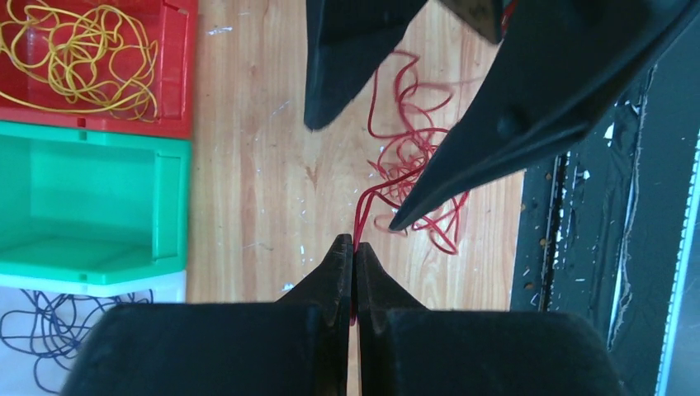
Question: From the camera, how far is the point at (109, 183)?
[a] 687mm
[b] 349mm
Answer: b

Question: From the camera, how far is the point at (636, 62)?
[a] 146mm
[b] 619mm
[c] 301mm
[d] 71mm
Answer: d

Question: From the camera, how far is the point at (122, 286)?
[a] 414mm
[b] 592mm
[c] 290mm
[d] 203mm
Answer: c

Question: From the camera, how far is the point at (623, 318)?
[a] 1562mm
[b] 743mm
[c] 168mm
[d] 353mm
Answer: d

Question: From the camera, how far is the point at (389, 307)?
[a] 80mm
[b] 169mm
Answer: a

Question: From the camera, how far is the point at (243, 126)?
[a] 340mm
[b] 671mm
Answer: a

